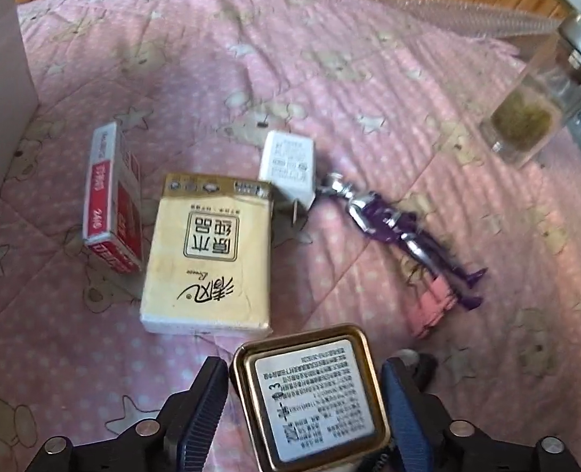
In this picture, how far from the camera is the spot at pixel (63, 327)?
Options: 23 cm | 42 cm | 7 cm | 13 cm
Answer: 13 cm
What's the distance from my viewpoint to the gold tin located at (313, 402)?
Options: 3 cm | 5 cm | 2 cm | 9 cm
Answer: 9 cm
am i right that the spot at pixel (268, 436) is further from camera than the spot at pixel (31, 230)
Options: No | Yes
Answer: No
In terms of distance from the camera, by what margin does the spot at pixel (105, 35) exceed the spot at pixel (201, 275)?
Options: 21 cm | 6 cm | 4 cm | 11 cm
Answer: 11 cm
